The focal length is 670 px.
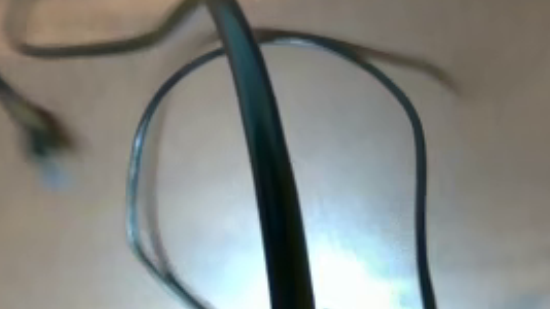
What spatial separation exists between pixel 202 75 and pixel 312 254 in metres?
0.115

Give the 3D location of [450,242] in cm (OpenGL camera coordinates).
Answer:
(9.3, -4.6, -35.4)

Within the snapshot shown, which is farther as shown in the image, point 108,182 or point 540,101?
point 108,182

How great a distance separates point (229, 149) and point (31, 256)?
0.469 feet

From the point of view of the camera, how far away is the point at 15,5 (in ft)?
1.242

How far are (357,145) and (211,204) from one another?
89 mm

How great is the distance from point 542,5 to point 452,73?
2.13 inches

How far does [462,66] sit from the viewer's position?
1.102ft

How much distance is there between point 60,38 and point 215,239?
0.143 meters

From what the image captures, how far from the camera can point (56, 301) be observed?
0.410 meters

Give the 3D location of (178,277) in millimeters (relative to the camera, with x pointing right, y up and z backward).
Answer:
(-56, -71, -390)

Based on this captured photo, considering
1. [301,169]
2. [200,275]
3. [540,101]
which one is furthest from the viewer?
[200,275]

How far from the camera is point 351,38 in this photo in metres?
0.344

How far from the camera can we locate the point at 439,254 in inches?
14.02

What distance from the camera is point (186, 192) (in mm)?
379

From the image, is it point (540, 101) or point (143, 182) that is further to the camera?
point (143, 182)

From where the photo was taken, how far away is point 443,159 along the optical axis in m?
0.346

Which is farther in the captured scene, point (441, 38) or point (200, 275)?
point (200, 275)

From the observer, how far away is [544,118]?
33.2 centimetres

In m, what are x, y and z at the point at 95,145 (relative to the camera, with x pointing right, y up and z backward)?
(-0.102, 0.006, -0.385)

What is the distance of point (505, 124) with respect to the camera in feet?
1.105

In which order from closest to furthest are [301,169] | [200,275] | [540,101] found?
[540,101] → [301,169] → [200,275]

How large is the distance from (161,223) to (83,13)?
12.6cm
